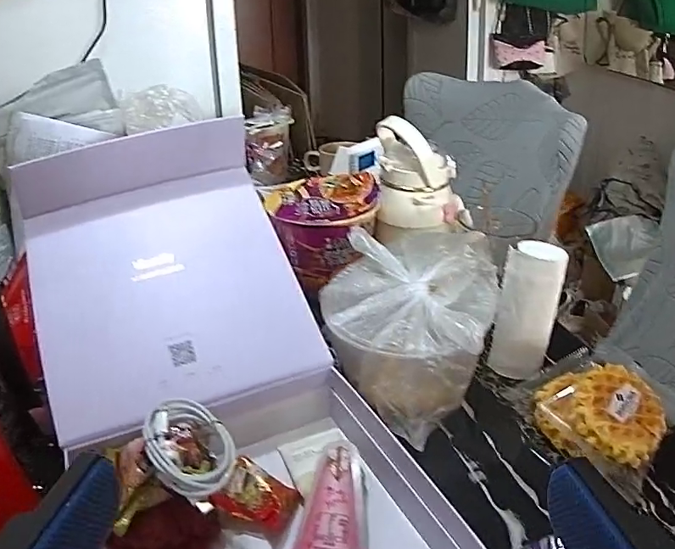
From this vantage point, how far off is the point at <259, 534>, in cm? 33 cm
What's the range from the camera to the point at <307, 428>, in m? 0.43 m
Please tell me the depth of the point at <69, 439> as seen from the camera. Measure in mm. 333 mm
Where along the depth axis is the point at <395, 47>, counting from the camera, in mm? 2887 mm
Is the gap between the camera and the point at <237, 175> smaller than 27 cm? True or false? false
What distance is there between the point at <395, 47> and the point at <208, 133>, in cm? 275 cm
